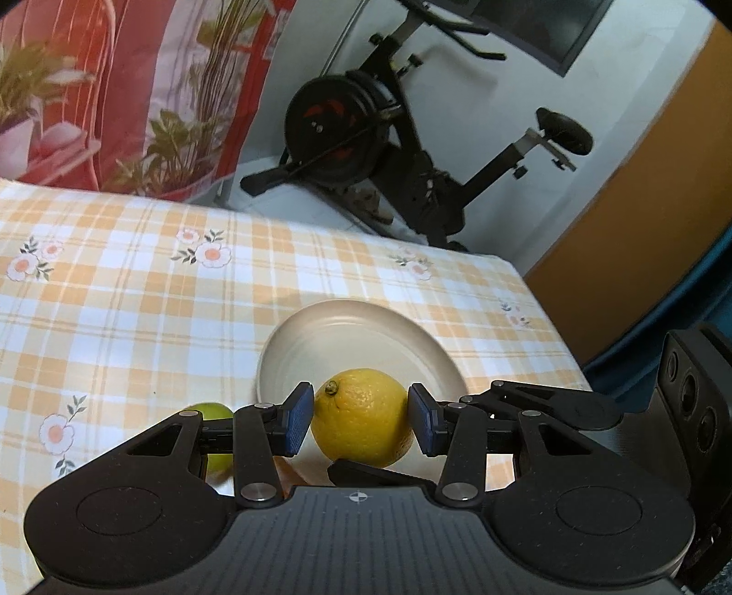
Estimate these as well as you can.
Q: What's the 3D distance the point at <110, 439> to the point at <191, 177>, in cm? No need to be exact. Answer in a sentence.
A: distance from the point at <110, 439> to the point at <191, 177> is roughly 75 centimetres
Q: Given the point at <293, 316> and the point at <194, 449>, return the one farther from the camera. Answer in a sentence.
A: Of the point at <293, 316> and the point at <194, 449>, the one farther from the camera is the point at <293, 316>.
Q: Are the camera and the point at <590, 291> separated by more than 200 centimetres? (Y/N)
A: N
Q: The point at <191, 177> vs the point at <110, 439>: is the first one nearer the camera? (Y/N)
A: N
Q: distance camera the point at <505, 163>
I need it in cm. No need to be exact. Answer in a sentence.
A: Seen from the camera, the point at <505, 163> lies at a depth of 96 centimetres.
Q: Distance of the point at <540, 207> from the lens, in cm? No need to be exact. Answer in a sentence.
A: The camera sees the point at <540, 207> at a depth of 120 centimetres.
